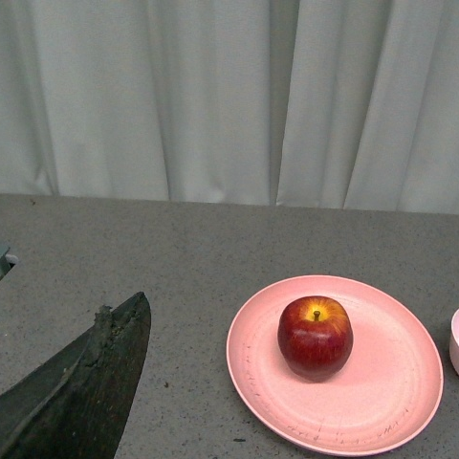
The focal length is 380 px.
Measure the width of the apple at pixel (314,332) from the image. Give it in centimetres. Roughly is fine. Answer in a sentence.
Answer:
To fit around the apple at pixel (314,332), the fingers should spread 7 centimetres.
